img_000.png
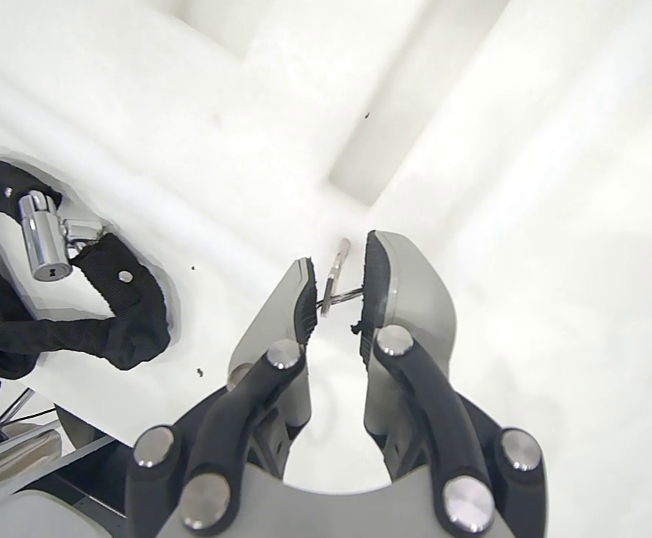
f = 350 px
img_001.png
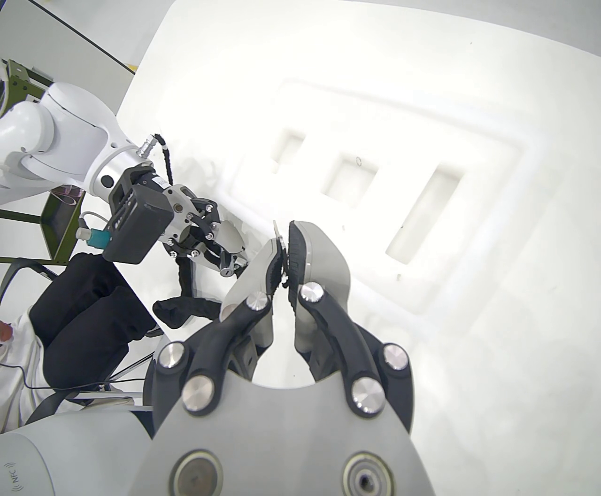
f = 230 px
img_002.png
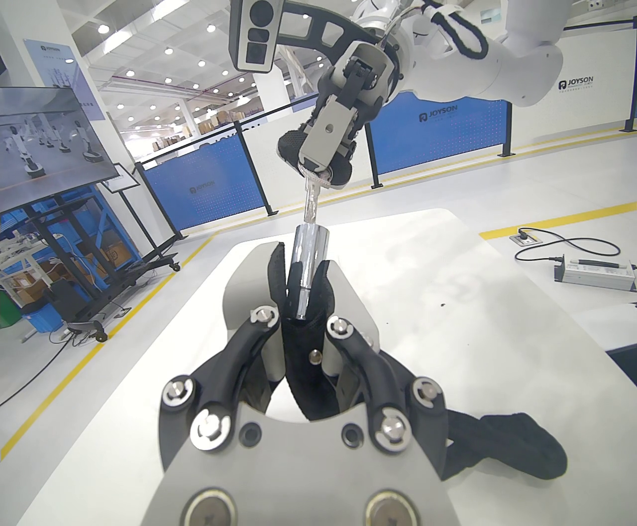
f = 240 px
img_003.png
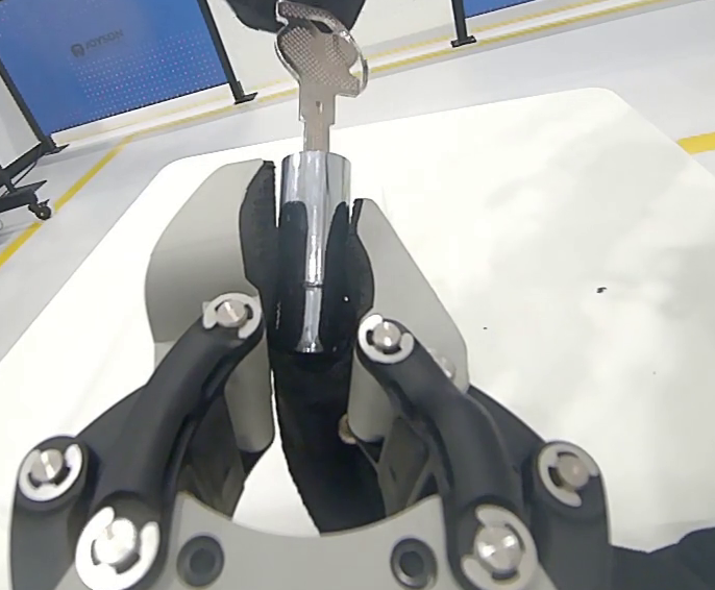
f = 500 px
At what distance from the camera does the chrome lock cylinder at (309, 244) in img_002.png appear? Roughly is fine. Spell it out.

thirteen centimetres

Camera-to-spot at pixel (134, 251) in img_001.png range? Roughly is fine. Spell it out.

twenty centimetres

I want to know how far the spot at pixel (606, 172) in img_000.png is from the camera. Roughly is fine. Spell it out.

fourteen centimetres

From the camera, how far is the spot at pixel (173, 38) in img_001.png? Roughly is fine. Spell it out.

forty-seven centimetres

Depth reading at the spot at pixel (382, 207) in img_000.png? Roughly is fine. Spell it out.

fourteen centimetres

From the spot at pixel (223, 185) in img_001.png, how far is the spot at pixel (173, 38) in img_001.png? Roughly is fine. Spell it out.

forty-four centimetres

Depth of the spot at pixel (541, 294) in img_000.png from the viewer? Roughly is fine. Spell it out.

seventeen centimetres

